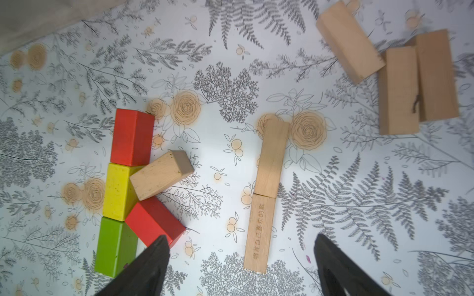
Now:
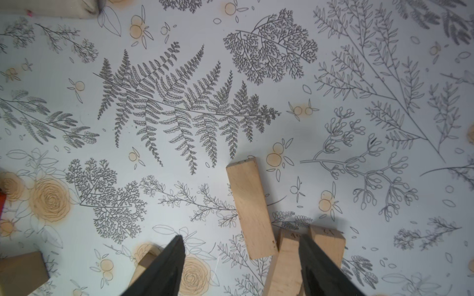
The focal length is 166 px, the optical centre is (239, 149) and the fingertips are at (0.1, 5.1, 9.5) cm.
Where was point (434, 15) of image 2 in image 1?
out of view
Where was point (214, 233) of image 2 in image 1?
[318, 85]
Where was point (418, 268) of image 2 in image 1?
out of view
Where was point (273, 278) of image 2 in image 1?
[389, 88]
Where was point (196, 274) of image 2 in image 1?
[313, 125]
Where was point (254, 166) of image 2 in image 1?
out of view
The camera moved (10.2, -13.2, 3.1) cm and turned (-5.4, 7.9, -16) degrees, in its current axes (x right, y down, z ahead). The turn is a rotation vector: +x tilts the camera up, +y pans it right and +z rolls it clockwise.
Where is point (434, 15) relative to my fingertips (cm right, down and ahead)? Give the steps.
Same point in image 1: out of view, so can't triangulate
Depth by eye ≈ 13.2 cm
Right of the camera ≈ 15.6 cm
Down from the camera ≈ -9.9 cm
From the fingertips = (right, down, depth) - fingertips = (15.6, -9.9, 13.2) - (0.1, 5.1, 9.5) = (15.5, -15.0, 3.7) cm
Between the fingers? no
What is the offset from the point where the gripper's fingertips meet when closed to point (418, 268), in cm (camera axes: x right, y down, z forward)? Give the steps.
Same point in image 1: out of view, so can't triangulate
Depth by eye ≈ 14.8 cm
Right of the camera ≈ 16.0 cm
Down from the camera ≈ 10.0 cm
From the fingertips = (right, down, depth) - fingertips = (16.0, 10.0, 14.8) - (0.1, 5.1, 9.5) = (15.9, 4.9, 5.3) cm
Between the fingers? no
